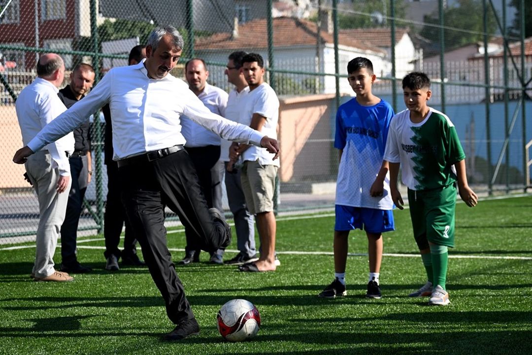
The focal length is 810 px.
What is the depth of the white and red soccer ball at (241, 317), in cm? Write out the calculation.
Opposite edges: (216, 320), (261, 320)
Real size ≈ 25.5 cm
Size in pixels = 261 - 216 = 45 px
Distance = focal length × real size / size in pixels = 810 × 25.5 / 45 = 459.0 cm
